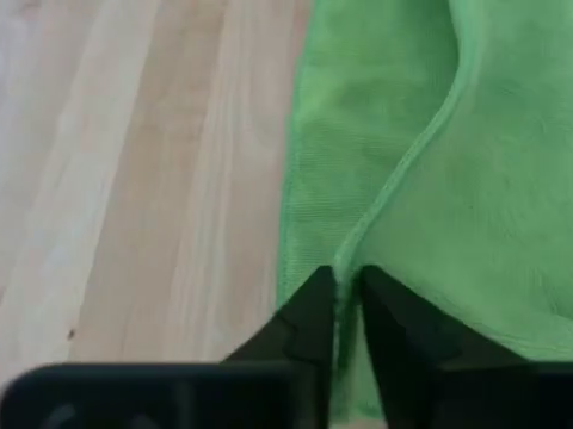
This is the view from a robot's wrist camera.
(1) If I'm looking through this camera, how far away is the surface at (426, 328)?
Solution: The depth is 6.7 cm.
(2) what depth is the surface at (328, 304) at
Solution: About 7.9 cm from the camera.
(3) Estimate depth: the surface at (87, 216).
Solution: The depth is 22.3 cm.
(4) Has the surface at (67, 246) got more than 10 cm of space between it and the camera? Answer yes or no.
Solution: yes
